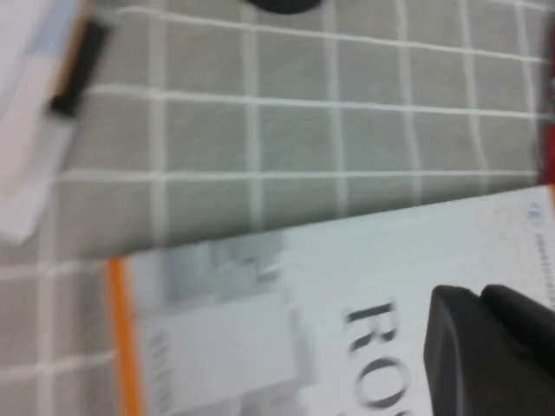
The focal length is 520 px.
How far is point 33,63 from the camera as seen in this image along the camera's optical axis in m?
0.217

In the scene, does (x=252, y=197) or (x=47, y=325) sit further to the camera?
(x=252, y=197)

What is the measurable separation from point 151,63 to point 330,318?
0.149m

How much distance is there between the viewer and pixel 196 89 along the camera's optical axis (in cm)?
26.1

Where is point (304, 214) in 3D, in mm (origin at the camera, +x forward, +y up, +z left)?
(271, 0, -17)

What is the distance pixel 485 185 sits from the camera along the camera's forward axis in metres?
0.315

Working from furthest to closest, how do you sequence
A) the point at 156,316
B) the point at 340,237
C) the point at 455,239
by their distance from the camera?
the point at 455,239, the point at 340,237, the point at 156,316

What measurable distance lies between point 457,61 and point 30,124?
24.5 cm

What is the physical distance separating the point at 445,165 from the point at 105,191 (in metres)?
0.191

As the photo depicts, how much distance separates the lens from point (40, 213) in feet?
0.741

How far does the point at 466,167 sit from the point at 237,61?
5.84 inches

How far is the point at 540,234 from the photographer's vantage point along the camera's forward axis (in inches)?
11.89

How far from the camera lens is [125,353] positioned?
8.44 inches

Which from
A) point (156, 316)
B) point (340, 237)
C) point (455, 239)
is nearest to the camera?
point (156, 316)

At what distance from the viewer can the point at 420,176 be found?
0.984 feet

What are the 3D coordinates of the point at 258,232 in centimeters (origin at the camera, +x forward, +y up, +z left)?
(26.0, -0.9, 0.6)

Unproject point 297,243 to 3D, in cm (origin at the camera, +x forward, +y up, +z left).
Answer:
(24.8, -1.3, -1.2)

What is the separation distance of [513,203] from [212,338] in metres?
0.189

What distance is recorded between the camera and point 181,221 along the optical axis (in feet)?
0.812

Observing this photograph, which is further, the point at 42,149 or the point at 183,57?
the point at 183,57

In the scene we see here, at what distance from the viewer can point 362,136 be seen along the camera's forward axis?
29.1 cm

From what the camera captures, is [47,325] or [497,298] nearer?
[497,298]

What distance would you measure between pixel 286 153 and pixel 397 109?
0.077 meters
